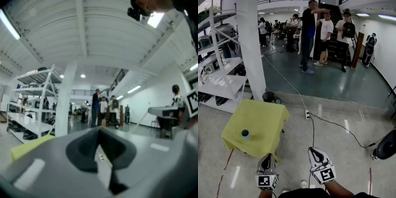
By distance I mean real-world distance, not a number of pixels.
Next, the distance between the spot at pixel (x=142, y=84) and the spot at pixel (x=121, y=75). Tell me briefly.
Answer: Around 5.6 feet, point to point.
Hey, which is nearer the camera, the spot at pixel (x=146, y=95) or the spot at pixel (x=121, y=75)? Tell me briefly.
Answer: The spot at pixel (x=146, y=95), by the look of it.
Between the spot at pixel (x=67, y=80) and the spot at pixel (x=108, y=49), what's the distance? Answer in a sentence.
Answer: That's roughly 5.0 feet.
